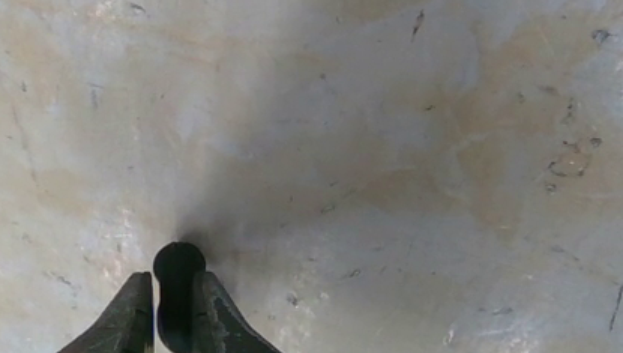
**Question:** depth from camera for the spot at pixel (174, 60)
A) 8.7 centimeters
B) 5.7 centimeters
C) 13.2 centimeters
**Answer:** C)

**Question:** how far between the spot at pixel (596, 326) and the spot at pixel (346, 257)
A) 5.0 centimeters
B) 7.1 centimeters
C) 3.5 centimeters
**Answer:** A)

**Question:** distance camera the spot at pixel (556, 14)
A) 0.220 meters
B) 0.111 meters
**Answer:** B)

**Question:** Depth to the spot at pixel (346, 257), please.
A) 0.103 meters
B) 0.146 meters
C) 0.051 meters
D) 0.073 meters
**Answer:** B)

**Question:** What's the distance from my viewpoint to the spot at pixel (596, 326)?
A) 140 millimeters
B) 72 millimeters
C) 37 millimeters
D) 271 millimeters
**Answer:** A)

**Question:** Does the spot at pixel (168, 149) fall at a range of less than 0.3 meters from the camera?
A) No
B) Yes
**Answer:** B)

